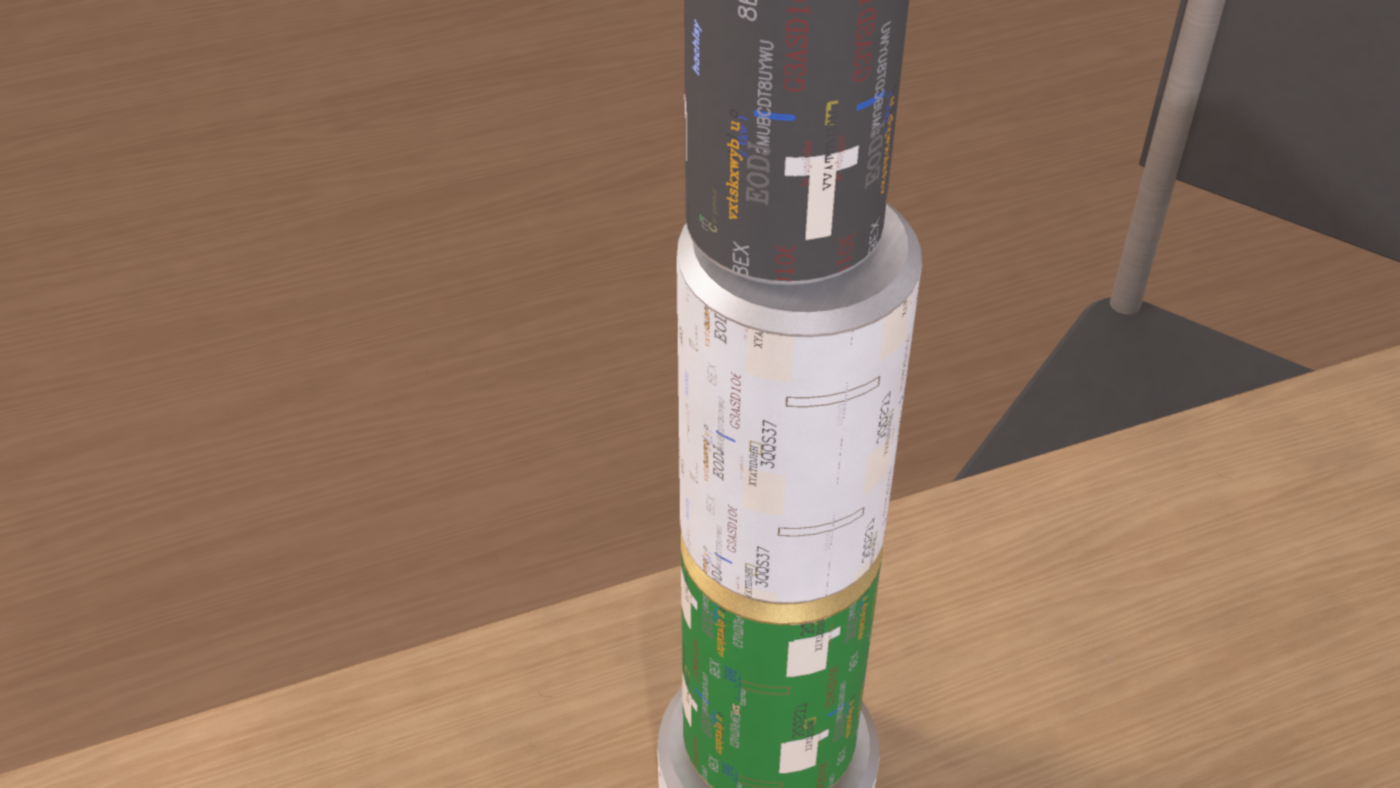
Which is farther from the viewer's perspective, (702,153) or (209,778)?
(209,778)

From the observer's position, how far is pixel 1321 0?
1.13 meters

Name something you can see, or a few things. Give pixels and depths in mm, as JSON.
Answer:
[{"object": "can", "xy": [792, 418], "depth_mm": 411}]

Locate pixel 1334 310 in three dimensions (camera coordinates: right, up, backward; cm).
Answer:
(87.2, 11.5, -209.1)

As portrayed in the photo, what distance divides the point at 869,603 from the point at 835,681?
0.03 m

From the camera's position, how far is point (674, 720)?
58.6cm

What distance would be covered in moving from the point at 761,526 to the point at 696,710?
4.69 inches

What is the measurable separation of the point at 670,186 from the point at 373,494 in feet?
2.31

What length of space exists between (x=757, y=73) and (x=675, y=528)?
149.0cm

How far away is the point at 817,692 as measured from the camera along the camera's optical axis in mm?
506

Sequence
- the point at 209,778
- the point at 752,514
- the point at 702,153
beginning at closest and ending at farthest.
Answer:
the point at 702,153 → the point at 752,514 → the point at 209,778

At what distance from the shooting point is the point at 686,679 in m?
0.54

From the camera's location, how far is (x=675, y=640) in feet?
2.15

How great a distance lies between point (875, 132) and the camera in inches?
14.43

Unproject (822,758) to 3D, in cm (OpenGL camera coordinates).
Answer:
(4.3, -12.9, -54.0)

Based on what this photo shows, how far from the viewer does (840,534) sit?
0.45 m

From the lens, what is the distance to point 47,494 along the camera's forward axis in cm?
185.4

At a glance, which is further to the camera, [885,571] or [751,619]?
[885,571]
